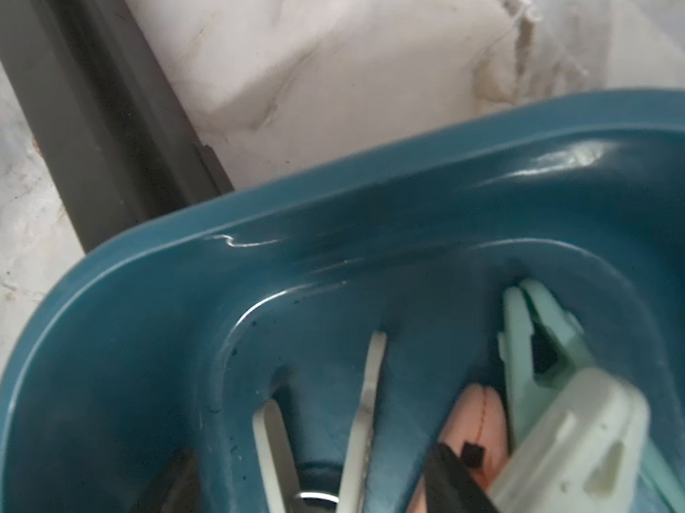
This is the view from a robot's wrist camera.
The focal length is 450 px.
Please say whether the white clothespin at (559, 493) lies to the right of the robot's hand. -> yes
